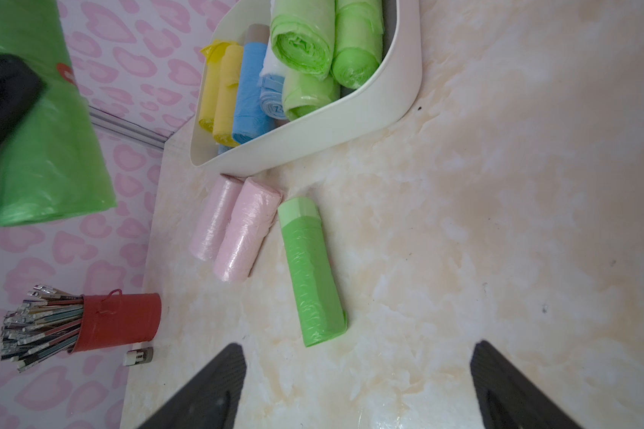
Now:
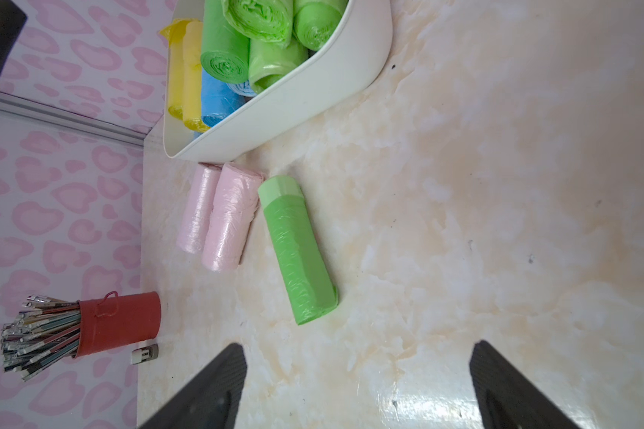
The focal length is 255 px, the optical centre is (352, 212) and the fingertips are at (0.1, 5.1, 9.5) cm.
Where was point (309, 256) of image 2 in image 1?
[323, 279]
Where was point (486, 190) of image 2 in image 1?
[503, 236]
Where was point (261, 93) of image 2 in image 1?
[294, 121]
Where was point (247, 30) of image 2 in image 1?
[290, 62]
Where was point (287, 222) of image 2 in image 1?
[304, 243]
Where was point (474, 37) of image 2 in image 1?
[499, 92]
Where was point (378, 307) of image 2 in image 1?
[387, 338]
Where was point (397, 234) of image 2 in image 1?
[412, 267]
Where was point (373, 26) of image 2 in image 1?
[405, 75]
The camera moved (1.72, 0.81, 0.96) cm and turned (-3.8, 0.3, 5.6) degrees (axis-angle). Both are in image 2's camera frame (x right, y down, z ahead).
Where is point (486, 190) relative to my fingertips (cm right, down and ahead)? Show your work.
Same point in image 1: (503, 236)
Lens distortion: small
With the camera's turn undone = (503, 236) rotated by (3.8, -0.3, -5.6) degrees = (502, 204)
Disparity in x = 502 - 486 = 16 px
Pixels from centre = 502 - 352 = 150 px
Depth = (focal length · move right - pixels from centre · move ahead) / disparity = (255 · 1.72 - 150 · 0.96) / 16 = (438.6 - 144) / 16 = 294.6 / 16 = 18.4 cm
Right of the camera = (x - centre x) · depth / focal length = (486 - 352) · 18.4 / 255 = 9.7 cm
Down from the camera = (y - centre y) · depth / focal length = (190 - 212) · 18.4 / 255 = -1.6 cm
From the fingertips = (right, down, depth) - fingertips = (9.7, -1.6, 18.4) - (0.1, 5.1, 9.5) = (9.6, -6.7, 8.9) cm
Would closing now pinch that exact spot? no
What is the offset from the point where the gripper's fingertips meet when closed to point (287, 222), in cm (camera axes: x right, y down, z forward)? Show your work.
Same point in image 1: (304, 243)
Lens distortion: small
With the camera's turn undone = (304, 243) rotated by (3.8, -0.3, -5.6) degrees = (305, 231)
Disparity in x = 305 - 287 = 18 px
Pixels from centre = 305 - 352 = -47 px
Depth = (focal length · move right - pixels from centre · move ahead) / disparity = (255 · 1.72 - (-47) · 0.96) / 18 = (438.6 - (-45.12)) / 18 = 483.72 / 18 = 26.9 cm
Right of the camera = (x - centre x) · depth / focal length = (287 - 352) · 26.9 / 255 = -6.9 cm
Down from the camera = (y - centre y) · depth / focal length = (222 - 212) · 26.9 / 255 = 1.1 cm
From the fingertips = (right, down, depth) - fingertips = (-6.9, 1.1, 26.9) - (0.1, 5.1, 9.5) = (-7.0, -4.0, 17.4) cm
Would closing now pinch that exact spot? no
